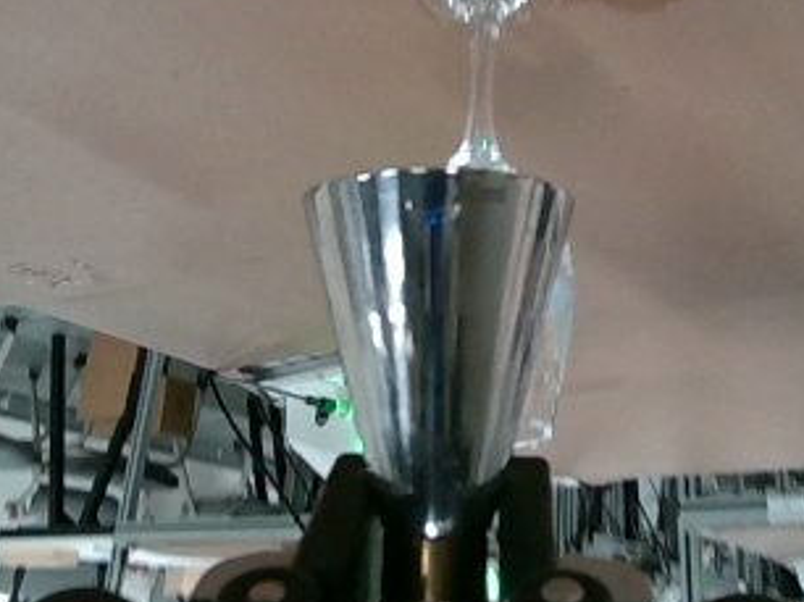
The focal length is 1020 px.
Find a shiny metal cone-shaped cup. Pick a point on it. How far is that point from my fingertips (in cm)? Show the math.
Where the fingertips would meet: at (438, 554), depth ≈ 16.4 cm
Shiny metal cone-shaped cup: at (437, 261), depth ≈ 14.0 cm
Forward = object depth - fingertip depth = 14.0 - 16.4 = -2.4 cm
Right of the fingertips ≈ 0.1 cm
Down from the fingertips ≈ -5.0 cm
Total distance = √(forward² + right² + down²) = √((-2.4)² + 0.1² + (-5.0)²) = 5.5 cm
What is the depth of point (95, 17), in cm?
48.2
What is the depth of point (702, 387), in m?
1.086
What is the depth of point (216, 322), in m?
0.923
